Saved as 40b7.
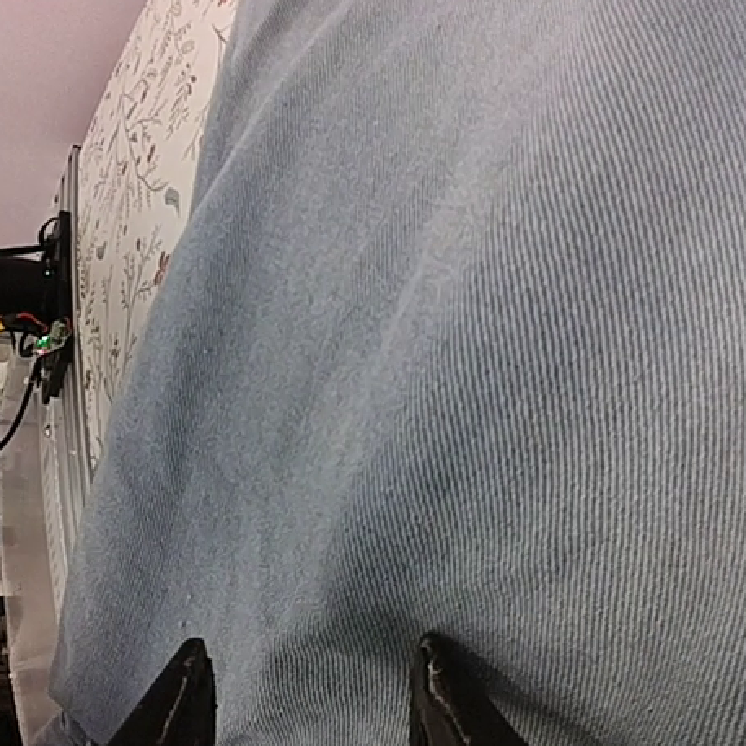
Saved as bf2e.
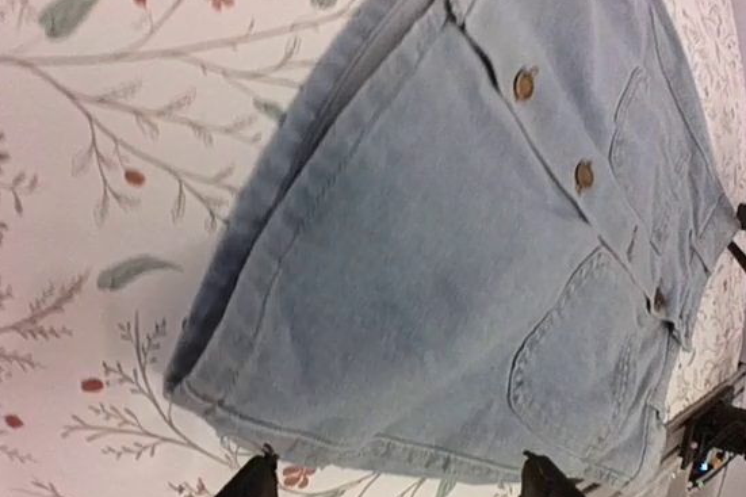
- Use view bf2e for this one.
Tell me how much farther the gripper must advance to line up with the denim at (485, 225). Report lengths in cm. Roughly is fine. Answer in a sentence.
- Depth-wise, along the approach, the denim at (485, 225) lies in front of the fingers by 15 centimetres.
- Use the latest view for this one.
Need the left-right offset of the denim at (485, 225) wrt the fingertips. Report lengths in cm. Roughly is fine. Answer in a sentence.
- The TCP must translate sideways to align with the denim at (485, 225), by 4 centimetres to the right.
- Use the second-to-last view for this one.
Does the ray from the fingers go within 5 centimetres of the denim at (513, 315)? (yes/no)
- No
